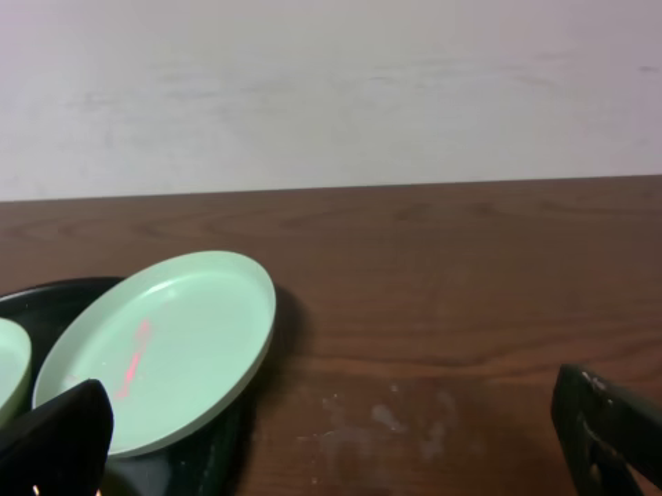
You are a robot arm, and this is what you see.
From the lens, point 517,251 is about 0.451 meters away.
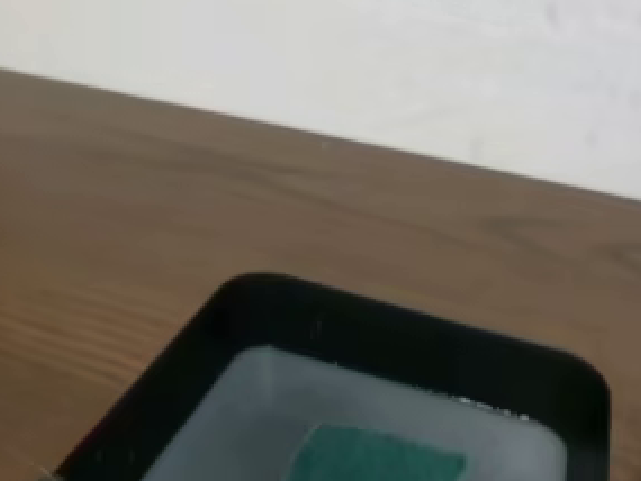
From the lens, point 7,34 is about 0.685 meters away.
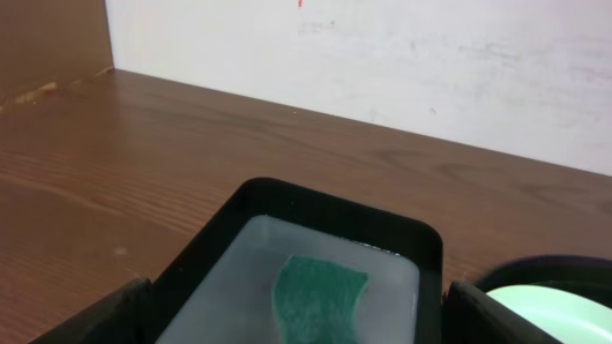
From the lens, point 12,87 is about 0.526 meters away.
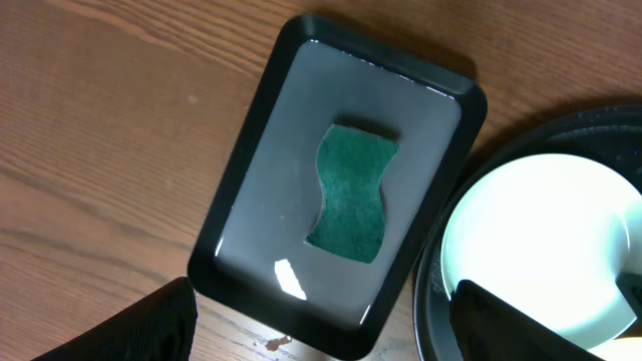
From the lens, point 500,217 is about 0.305 meters away.
